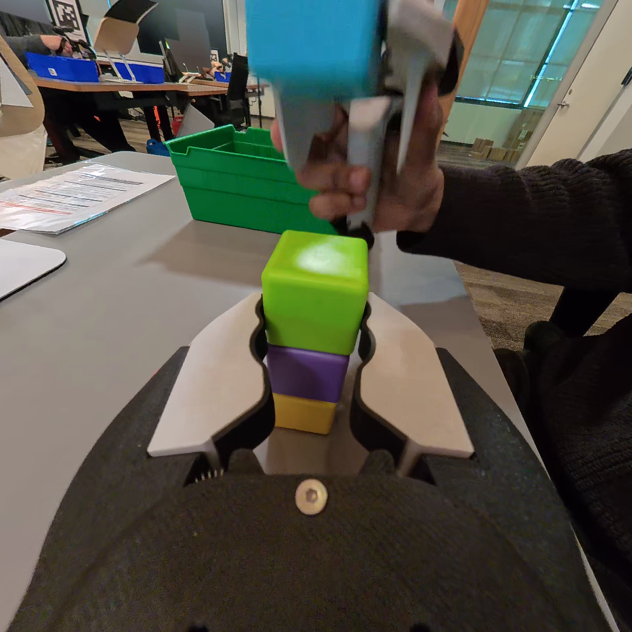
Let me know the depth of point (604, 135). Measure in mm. The camera is 2087 millimetres from point (604, 135).
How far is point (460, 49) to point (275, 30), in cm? approx 10.8 centimetres
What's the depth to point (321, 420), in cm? I'd estimate 16.1 centimetres.
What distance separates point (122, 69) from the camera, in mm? About 2048 millimetres from the camera.
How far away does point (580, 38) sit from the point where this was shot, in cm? The depth is 355.9 centimetres.
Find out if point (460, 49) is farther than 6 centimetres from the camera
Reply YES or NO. YES.
